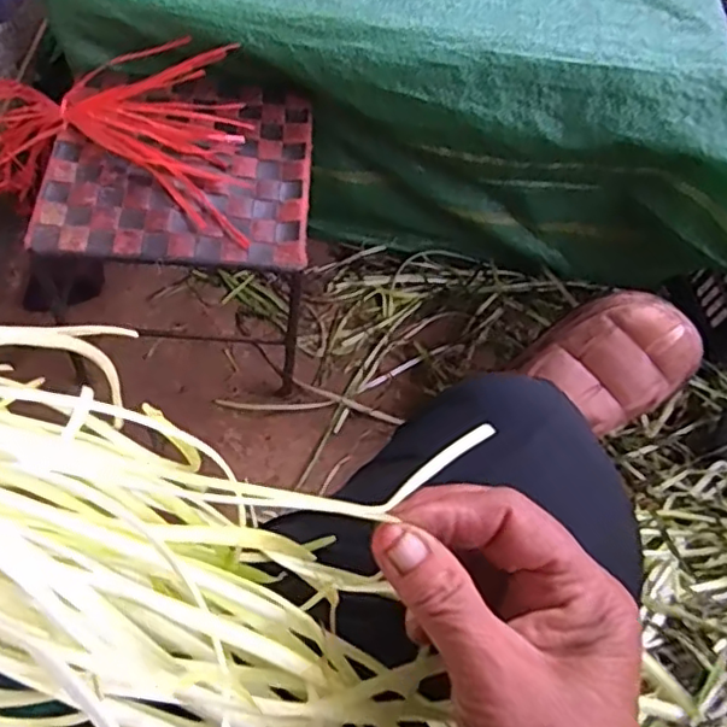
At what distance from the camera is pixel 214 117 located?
64.1cm

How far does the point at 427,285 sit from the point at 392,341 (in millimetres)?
92

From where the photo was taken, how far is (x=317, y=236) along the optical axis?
89.0 centimetres

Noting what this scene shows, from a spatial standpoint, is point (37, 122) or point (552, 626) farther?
point (37, 122)

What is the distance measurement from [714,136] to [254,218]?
1.404 ft

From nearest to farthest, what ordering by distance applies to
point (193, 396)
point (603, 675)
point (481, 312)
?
point (603, 675)
point (193, 396)
point (481, 312)

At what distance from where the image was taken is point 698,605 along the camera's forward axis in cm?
59.4

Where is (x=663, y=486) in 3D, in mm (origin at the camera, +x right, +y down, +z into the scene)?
(306, 124, 759)

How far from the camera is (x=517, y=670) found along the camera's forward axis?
22.2 centimetres

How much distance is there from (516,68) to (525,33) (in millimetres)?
39

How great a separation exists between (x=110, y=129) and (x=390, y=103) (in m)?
0.264

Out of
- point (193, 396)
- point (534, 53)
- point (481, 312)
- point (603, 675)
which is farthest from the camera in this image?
point (481, 312)

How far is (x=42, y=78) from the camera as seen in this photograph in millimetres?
819

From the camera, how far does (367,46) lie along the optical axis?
62.8 centimetres

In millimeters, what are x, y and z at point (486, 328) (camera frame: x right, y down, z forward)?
(146, -44, 858)

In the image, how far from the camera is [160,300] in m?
0.824

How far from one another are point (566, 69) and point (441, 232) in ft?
0.942

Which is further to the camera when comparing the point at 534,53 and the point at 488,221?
the point at 488,221

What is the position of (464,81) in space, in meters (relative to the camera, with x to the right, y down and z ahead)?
(0.092, -0.260, 0.644)

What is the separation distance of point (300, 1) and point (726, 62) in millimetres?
396

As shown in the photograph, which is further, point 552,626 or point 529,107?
point 529,107

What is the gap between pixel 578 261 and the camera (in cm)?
83.9

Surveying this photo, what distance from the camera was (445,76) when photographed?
2.107ft
